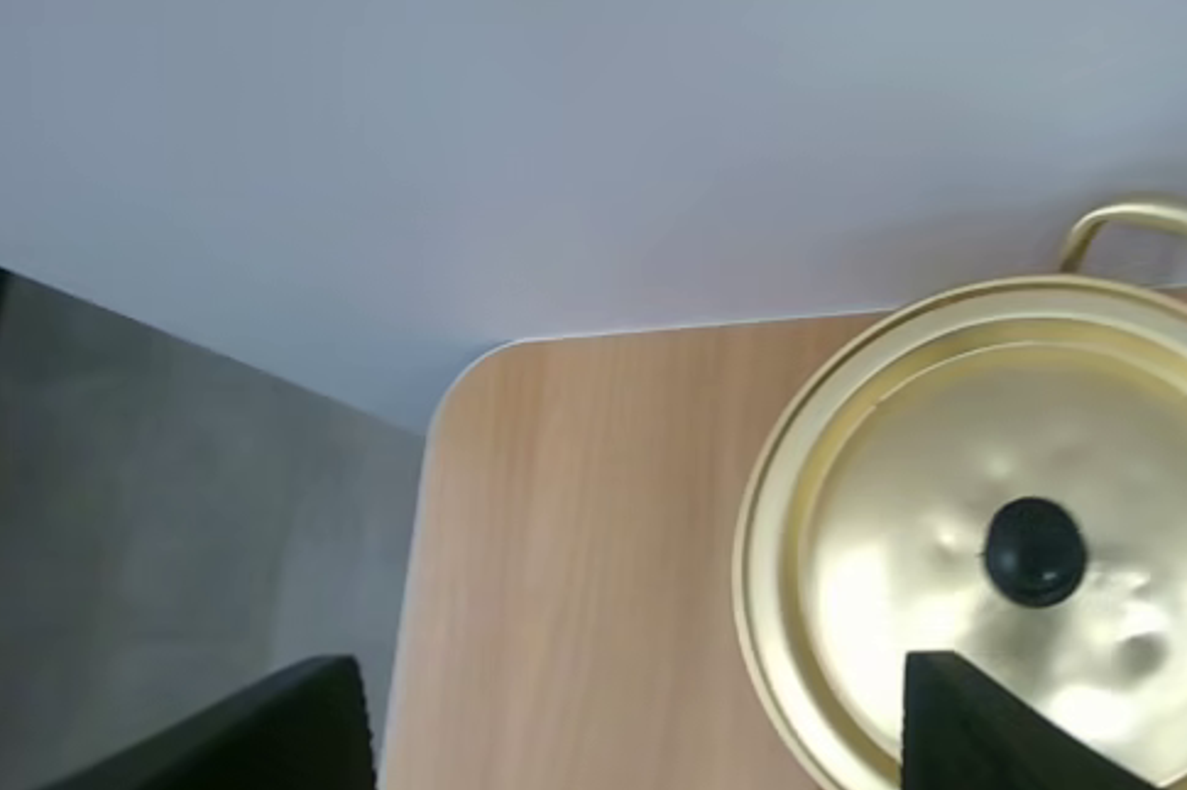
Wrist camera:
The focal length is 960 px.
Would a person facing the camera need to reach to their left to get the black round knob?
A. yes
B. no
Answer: A
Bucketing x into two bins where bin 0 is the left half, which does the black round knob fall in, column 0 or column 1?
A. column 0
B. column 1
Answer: B
